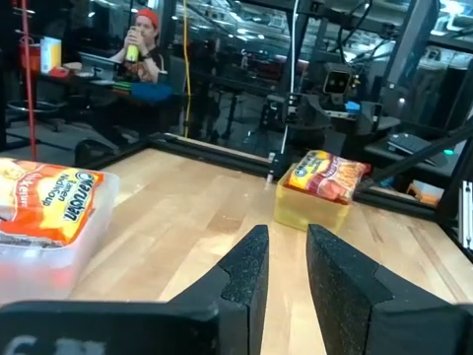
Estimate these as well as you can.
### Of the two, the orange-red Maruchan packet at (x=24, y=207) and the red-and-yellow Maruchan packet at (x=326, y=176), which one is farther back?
red-and-yellow Maruchan packet

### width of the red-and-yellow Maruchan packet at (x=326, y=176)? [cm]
10

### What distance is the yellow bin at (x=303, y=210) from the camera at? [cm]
54

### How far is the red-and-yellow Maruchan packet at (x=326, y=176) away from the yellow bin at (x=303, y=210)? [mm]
70

